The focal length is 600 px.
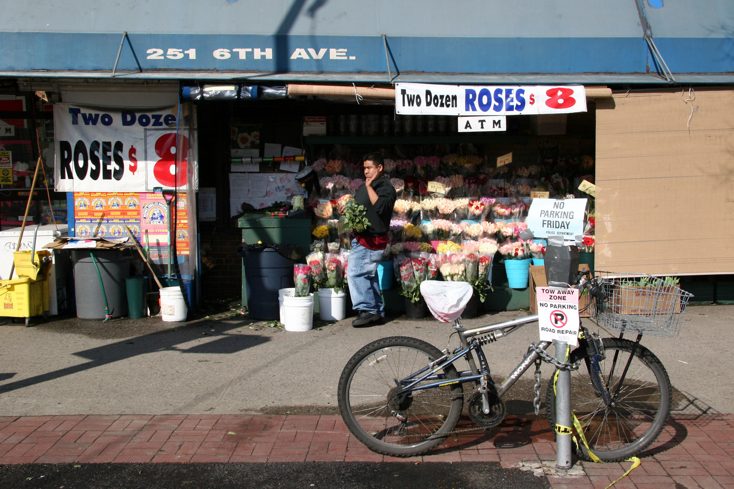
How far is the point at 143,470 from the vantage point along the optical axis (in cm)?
379

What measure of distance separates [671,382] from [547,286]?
94.6 inches

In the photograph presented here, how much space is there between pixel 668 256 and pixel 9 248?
824 cm

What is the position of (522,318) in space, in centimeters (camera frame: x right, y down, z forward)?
(97, 46, 371)

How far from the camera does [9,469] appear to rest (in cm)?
381

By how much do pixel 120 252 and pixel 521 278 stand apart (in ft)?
16.3

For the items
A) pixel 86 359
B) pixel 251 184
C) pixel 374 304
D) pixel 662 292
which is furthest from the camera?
pixel 251 184

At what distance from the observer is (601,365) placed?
3942 millimetres

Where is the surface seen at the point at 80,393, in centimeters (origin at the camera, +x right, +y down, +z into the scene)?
(-238, 124, 505)

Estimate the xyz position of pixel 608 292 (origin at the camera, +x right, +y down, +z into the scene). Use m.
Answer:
(1.48, 0.29, 3.64)

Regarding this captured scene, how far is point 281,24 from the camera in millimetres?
7489

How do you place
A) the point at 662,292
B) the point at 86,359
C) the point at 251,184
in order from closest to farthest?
the point at 662,292 → the point at 86,359 → the point at 251,184

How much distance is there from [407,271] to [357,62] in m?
2.68

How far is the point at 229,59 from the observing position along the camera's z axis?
24.1 ft

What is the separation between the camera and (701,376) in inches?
210

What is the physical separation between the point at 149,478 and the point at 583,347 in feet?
9.14

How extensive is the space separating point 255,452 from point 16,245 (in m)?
5.29

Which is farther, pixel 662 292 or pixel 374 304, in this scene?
pixel 374 304

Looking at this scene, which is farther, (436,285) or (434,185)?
(434,185)

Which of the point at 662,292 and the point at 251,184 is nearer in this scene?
the point at 662,292

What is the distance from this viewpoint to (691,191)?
735cm

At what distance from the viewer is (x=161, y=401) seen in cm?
488

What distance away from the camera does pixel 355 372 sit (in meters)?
3.84
